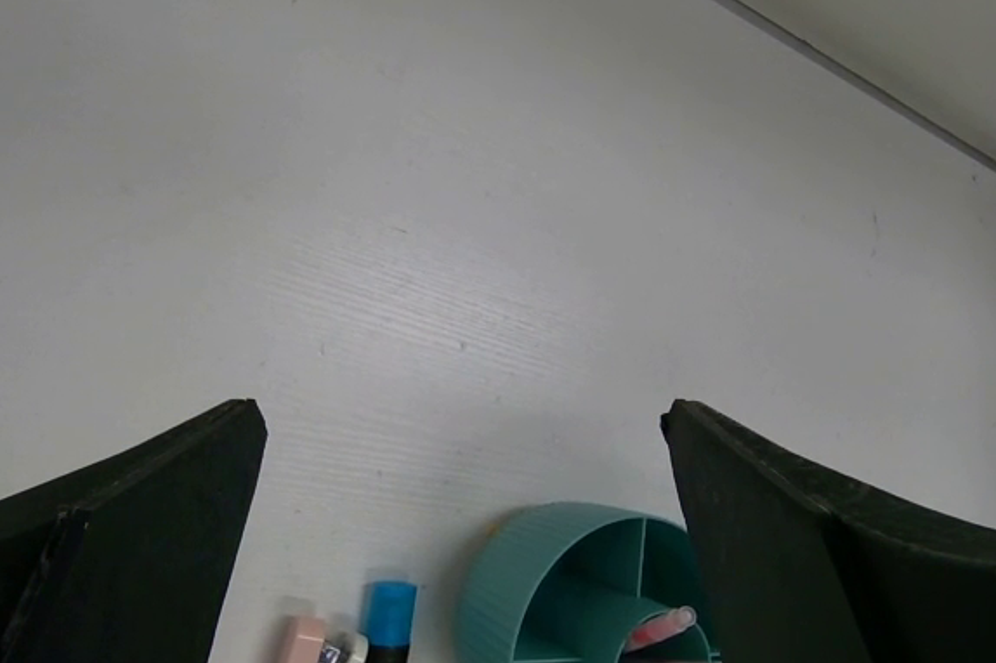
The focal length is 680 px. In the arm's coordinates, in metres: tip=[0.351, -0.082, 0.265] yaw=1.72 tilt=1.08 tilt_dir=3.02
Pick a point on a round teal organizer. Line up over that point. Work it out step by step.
Round teal organizer: at (568, 577)
Where the gripper would land: (278, 424)
Gap right in the picture ≈ 0.168 m
Gap up in the picture ≈ -0.093 m
Picture right, in the arm's axes = (cos(yaw), sin(yaw)) = (cos(1.72), sin(1.72)) = (-0.149, 0.989)
Picture up, in the arm's axes = (-sin(yaw), cos(yaw)) = (-0.989, -0.149)
Move = gap right × picture right + gap up × picture up = 0.168 × (-0.149, 0.989) + (-0.093) × (-0.989, -0.149) = (0.067, 0.180) m
Target = tip + move = (0.351, -0.082) + (0.067, 0.180) = (0.418, 0.098) m
Distance to move = √(0.067² + 0.180²) = 0.192 m
Lined up before the move (within 0.02 m)? 0.192 ≥ 0.02, so no
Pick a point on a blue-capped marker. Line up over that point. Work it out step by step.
Blue-capped marker: at (387, 629)
Where the gripper would land: (278, 424)
Gap right in the picture ≈ 0.061 m
Gap up in the picture ≈ -0.114 m
Picture right, in the arm's axes = (cos(yaw), sin(yaw)) = (cos(1.72), sin(1.72)) = (-0.149, 0.989)
Picture up, in the arm's axes = (-sin(yaw), cos(yaw)) = (-0.989, -0.149)
Move = gap right × picture right + gap up × picture up = 0.061 × (-0.149, 0.989) + (-0.114) × (-0.989, -0.149) = (0.104, 0.077) m
Target = tip + move = (0.351, -0.082) + (0.104, 0.077) = (0.455, -0.005) m
Distance to move = √(0.104² + 0.077²) = 0.129 m
Lined up before the move (within 0.02 m)? 0.129 ≥ 0.02, so no
